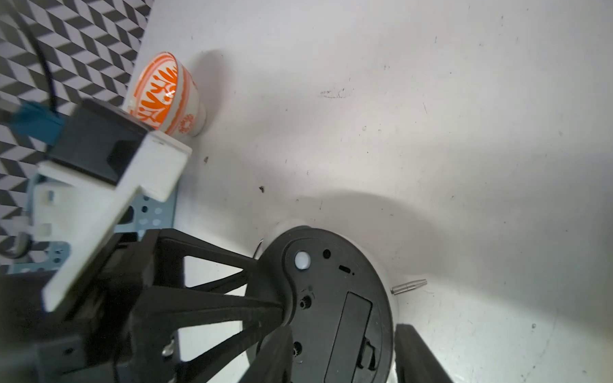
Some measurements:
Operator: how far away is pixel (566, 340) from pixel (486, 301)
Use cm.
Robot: 3.9
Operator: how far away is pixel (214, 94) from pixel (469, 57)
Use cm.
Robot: 29.6
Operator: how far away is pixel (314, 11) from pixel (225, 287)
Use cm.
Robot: 28.2
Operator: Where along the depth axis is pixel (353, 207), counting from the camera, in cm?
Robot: 19.5
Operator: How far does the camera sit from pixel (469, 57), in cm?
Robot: 17.3
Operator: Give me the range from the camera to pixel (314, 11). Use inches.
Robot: 10.4
